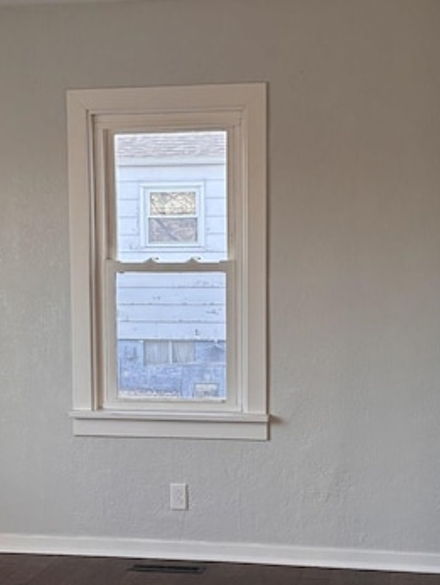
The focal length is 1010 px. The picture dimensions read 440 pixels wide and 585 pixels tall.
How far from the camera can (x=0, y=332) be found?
15.8 feet

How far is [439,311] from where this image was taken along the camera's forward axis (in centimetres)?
444

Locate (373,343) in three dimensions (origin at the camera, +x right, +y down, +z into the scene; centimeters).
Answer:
(68, 23, 450)

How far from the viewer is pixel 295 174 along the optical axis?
4528 mm

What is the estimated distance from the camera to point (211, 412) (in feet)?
15.2

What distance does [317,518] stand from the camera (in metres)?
4.57

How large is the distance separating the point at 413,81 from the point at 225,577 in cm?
231

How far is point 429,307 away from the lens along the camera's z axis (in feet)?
14.6

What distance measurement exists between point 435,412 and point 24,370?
75.7 inches

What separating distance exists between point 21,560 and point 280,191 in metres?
2.09

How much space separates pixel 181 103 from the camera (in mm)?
4612

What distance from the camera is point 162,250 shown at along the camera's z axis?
4690 millimetres

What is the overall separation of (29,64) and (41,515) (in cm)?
212

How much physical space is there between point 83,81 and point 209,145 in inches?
25.7

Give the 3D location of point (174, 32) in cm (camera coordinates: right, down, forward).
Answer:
(-20, -116, 462)

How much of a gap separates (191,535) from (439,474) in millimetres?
1177

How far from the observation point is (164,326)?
15.5 ft

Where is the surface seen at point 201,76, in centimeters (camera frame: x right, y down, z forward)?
(-8, -96, 460)
